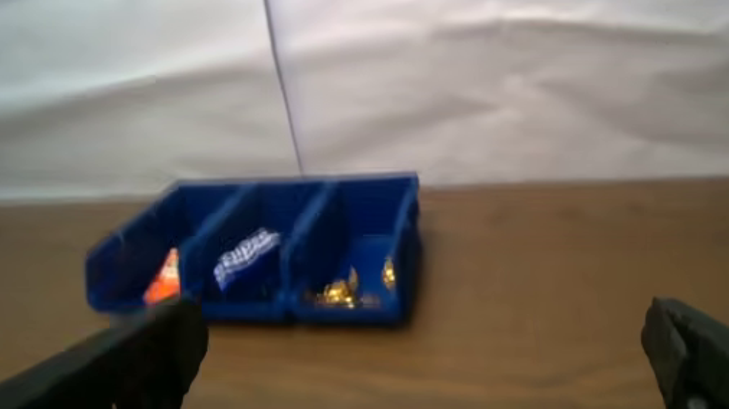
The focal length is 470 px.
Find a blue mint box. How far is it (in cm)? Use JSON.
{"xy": [340, 216], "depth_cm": 51.9}
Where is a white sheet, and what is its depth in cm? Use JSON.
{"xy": [584, 33], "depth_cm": 55.0}
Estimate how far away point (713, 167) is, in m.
0.598
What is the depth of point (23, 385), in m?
0.060
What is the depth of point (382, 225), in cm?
54.9
